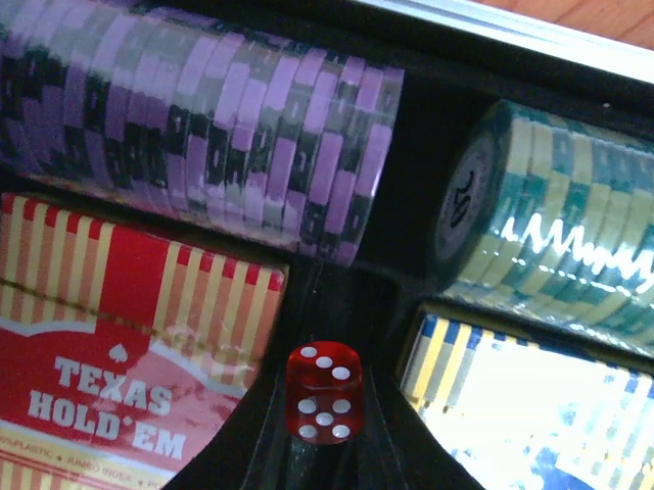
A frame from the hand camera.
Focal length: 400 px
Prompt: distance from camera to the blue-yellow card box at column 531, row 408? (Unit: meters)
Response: 0.088 m

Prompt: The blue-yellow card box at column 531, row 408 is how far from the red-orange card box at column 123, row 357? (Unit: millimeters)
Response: 93 mm

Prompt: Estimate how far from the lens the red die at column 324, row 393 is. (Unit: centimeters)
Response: 7.8 cm

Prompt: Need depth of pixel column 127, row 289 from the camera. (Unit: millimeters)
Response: 88 mm

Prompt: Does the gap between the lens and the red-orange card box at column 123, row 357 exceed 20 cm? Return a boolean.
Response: False

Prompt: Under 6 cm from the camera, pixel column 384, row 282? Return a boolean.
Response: False

